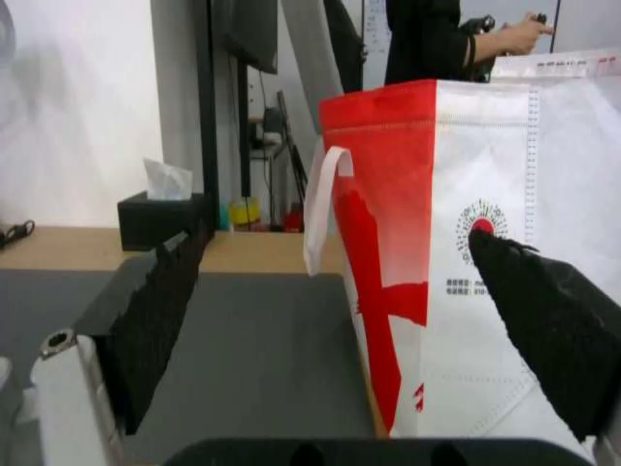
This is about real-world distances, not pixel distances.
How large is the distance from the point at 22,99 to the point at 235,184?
2.553 ft

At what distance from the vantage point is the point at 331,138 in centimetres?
34.5

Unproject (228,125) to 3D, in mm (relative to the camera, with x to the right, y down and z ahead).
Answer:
(-360, -354, 1371)

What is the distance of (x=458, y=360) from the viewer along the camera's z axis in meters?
0.286

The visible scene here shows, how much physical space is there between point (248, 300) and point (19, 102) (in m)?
0.837

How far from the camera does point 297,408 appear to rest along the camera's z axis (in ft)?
1.299

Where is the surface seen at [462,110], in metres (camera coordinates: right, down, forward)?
(0.128, -0.078, 0.264)

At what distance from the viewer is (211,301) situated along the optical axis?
0.595 m

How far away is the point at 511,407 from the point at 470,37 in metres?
1.018

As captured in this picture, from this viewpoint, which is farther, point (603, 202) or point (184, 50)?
point (184, 50)

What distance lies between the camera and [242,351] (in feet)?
1.585

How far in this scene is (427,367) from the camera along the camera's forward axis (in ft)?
0.961

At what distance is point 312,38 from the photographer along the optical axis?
1.751m

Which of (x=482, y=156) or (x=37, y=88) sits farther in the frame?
(x=37, y=88)

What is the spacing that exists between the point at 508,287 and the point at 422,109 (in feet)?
0.634

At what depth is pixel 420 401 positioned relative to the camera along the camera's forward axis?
0.301 m

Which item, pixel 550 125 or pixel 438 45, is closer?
pixel 550 125
